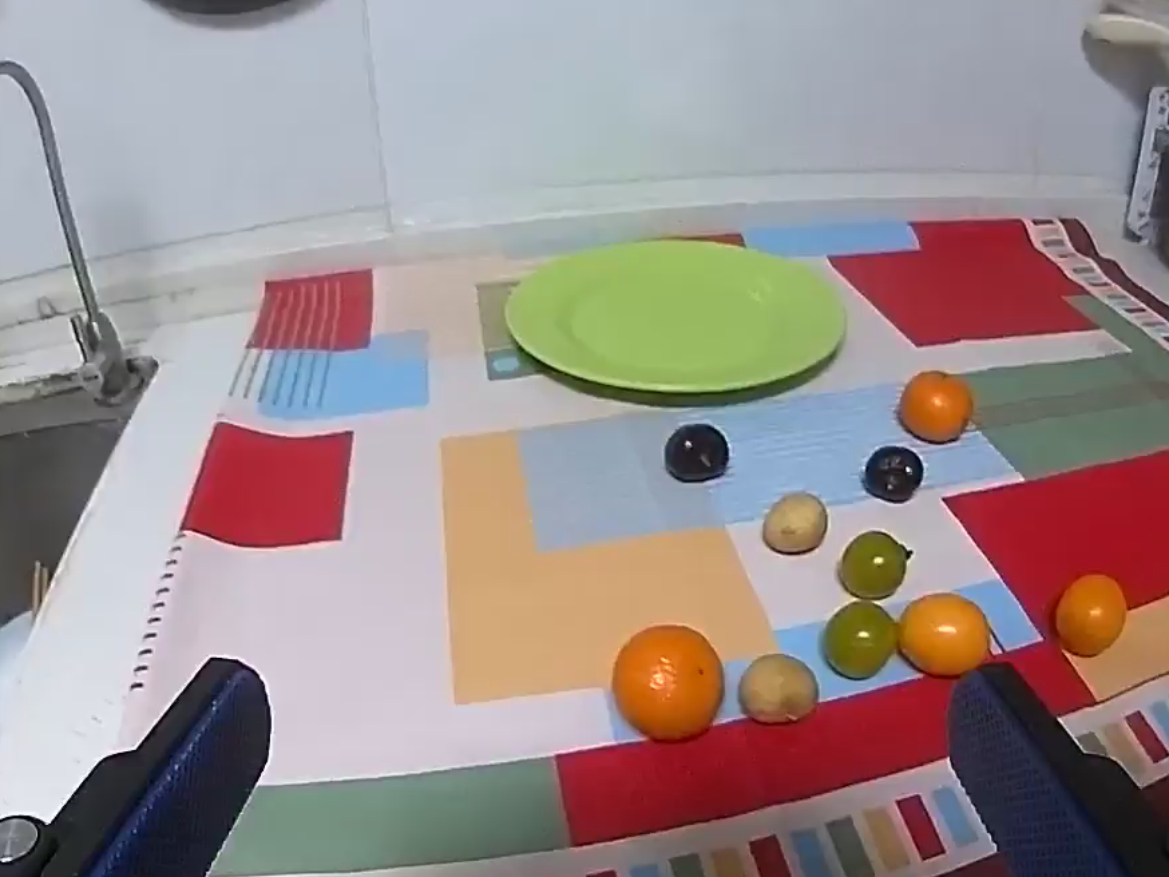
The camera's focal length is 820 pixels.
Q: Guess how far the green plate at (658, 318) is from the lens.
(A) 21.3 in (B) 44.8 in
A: A
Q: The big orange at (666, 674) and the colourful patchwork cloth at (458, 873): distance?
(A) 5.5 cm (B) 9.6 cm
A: B
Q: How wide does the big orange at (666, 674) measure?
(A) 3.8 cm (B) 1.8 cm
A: A
